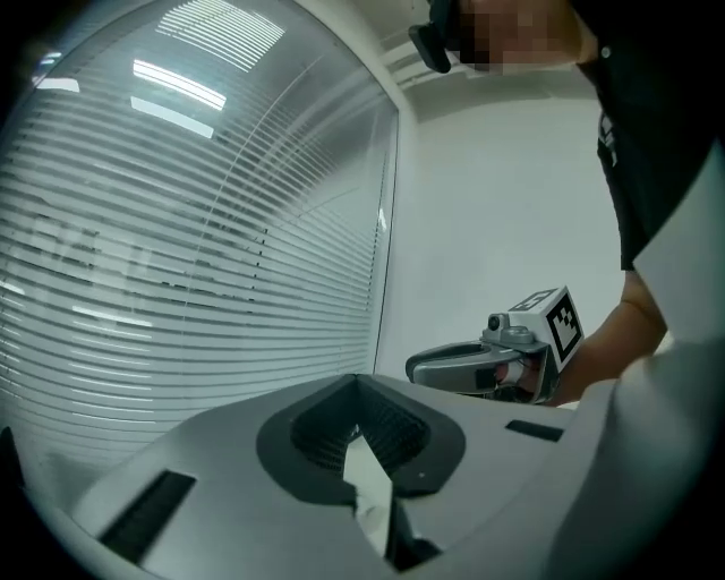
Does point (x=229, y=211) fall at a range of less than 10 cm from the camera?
no
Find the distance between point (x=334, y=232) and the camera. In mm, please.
474 mm or so.
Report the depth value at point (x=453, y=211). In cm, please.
That's 70.1 cm.
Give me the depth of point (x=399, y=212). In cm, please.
About 76.6 cm from the camera.
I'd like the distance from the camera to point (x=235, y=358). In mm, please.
I'd say 270 mm.
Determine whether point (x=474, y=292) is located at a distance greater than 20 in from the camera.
yes
